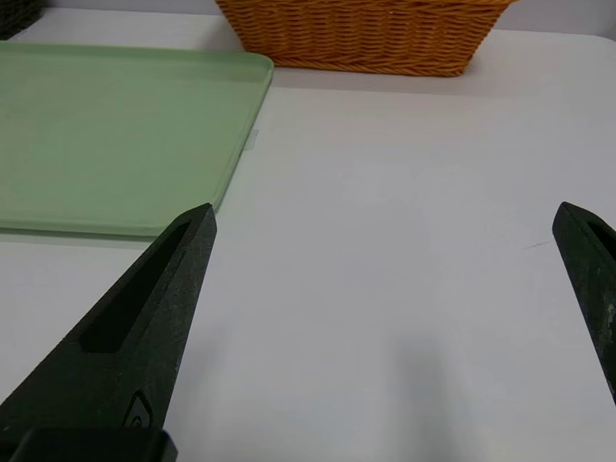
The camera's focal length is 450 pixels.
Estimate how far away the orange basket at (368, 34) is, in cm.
42.3
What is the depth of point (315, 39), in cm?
42.4
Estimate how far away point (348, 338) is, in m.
0.217
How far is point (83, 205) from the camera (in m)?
0.282
